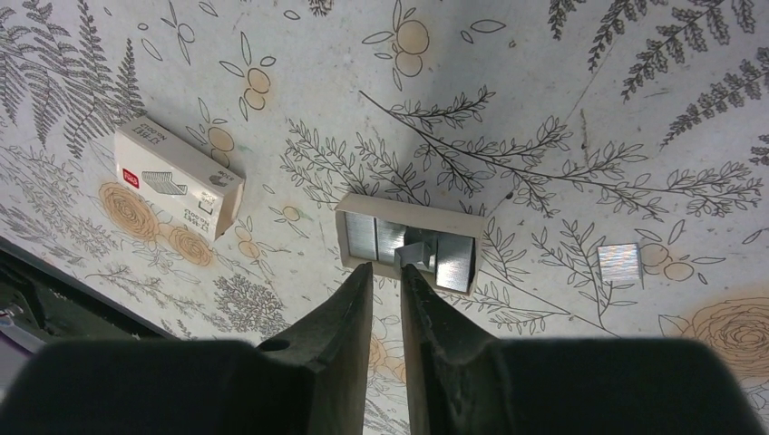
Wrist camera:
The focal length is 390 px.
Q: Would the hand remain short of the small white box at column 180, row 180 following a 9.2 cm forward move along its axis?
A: No
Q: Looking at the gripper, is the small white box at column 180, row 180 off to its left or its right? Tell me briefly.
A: I'm going with left.
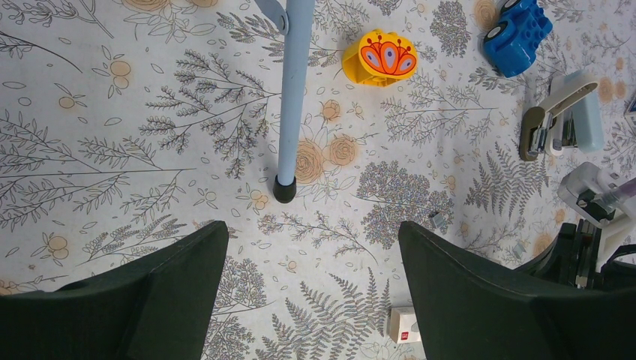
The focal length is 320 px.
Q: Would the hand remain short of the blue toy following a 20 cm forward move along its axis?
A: Yes
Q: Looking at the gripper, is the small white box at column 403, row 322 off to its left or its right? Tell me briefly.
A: I'm going with right.
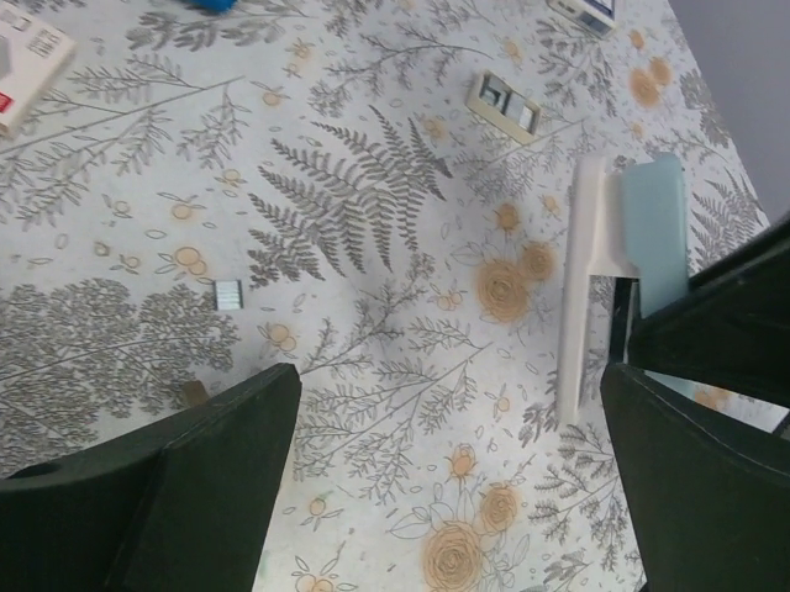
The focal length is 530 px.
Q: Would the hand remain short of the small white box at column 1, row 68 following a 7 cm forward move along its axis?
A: Yes
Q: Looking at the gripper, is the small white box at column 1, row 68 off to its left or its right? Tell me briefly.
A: I'm going with left.
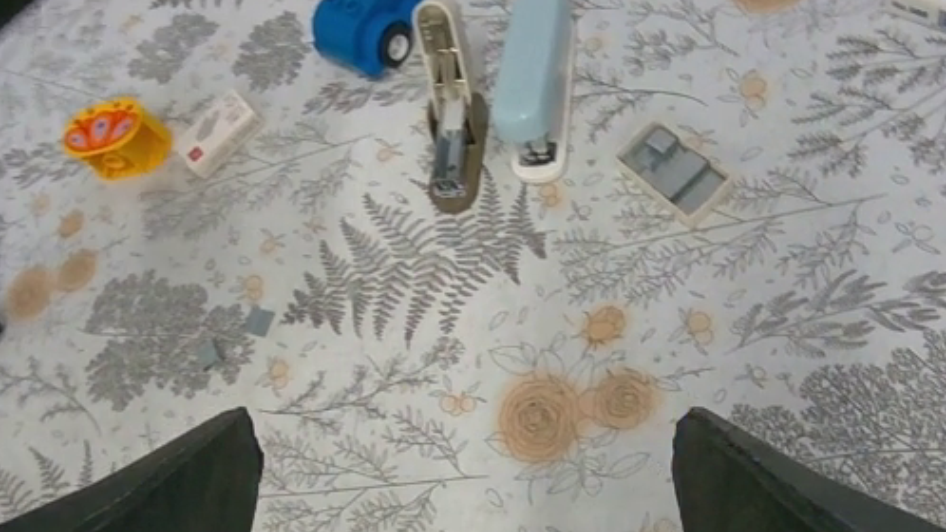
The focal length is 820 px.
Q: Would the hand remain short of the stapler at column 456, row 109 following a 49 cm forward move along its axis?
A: No
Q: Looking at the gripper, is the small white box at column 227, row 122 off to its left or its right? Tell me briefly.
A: I'm going with left.
